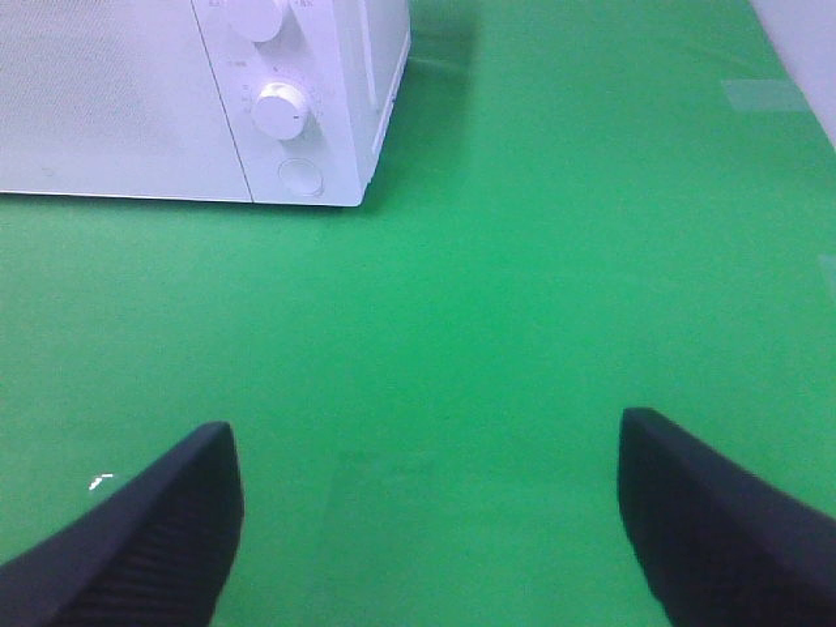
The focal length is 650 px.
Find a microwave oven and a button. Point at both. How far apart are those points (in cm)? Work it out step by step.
Microwave oven: at (132, 106), depth ≈ 48.8 cm
Button: at (302, 176), depth ≈ 51.1 cm
Difference in the image plane ≈ 13.0 cm
Depth difference = 51.1 − 48.8 = 2.3 cm
Distance = √(difference in the image plane² + depth difference²) = √(13.0² + 2.3²) = 13.2 cm
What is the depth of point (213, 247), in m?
0.52
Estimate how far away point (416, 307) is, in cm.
48.0
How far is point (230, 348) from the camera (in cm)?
45.6
